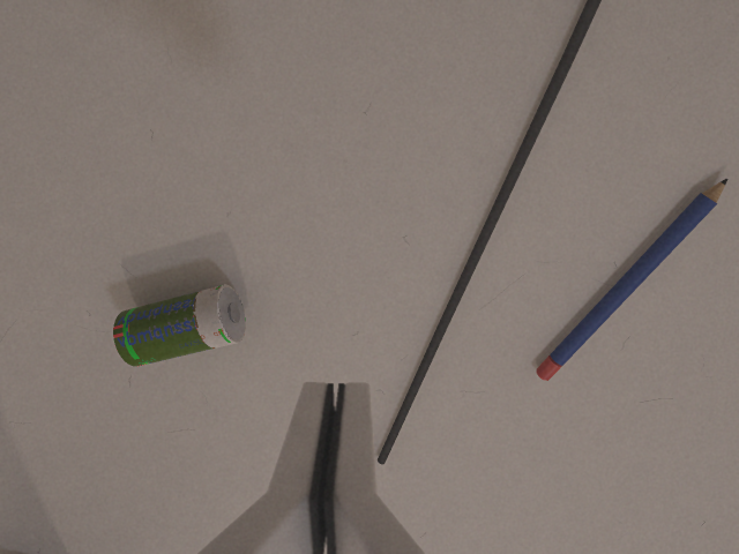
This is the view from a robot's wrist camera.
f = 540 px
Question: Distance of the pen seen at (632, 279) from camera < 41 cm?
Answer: yes

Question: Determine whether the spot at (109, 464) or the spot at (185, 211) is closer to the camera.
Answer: spot at (185, 211)

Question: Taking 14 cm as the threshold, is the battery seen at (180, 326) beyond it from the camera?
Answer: yes

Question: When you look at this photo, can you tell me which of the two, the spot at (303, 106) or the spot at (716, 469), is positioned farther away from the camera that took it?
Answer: spot at (716, 469)

